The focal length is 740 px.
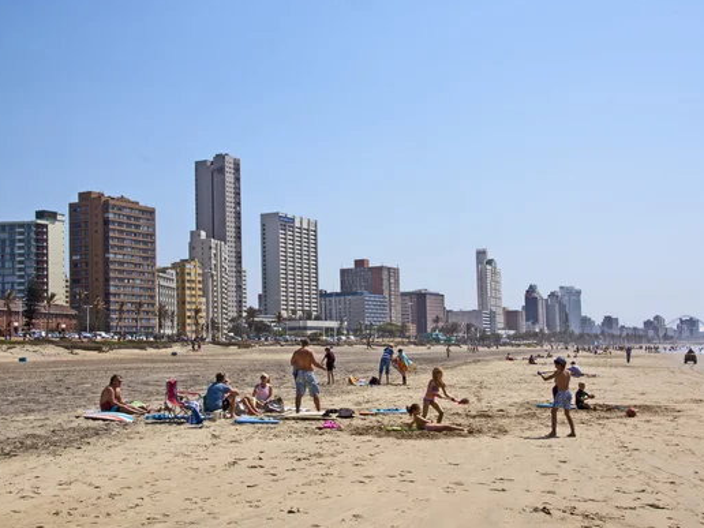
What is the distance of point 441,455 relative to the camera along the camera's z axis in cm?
1084

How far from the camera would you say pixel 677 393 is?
24109 millimetres

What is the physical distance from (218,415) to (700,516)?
10405 millimetres

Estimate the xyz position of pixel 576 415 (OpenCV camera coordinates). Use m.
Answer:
(4.86, 3.28, 16.14)

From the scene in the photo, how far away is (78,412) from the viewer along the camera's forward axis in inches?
674

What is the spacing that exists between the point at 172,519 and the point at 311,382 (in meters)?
9.24

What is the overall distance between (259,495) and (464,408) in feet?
34.7

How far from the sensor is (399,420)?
49.7 feet

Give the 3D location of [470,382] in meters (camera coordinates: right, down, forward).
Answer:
(4.93, 4.96, 31.09)

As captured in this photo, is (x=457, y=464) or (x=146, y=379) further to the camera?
(x=146, y=379)

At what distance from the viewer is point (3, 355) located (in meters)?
59.1

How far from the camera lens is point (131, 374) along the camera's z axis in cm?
3719

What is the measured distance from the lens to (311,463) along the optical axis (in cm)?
1025

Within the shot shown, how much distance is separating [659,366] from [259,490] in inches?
2204

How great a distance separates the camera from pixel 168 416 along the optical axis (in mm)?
15256

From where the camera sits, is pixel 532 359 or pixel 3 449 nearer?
pixel 3 449

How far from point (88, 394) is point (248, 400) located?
31.2ft

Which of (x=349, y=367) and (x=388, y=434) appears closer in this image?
(x=388, y=434)

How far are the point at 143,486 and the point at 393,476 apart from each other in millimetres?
2995

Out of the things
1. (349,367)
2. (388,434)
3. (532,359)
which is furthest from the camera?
(532,359)

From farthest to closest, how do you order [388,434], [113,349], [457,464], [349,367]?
[113,349], [349,367], [388,434], [457,464]

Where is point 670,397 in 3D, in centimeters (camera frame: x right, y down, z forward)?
(937, 394, 2196)

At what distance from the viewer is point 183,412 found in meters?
15.6
